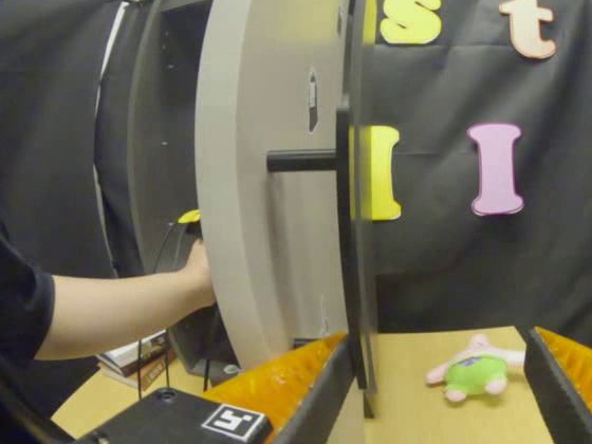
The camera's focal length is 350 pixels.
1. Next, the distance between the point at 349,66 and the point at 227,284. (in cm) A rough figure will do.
Just about 37 cm.
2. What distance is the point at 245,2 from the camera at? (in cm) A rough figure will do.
Roughly 10 cm.
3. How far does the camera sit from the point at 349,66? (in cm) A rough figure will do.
It's roughly 39 cm from the lens.
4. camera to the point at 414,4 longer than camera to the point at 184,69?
yes
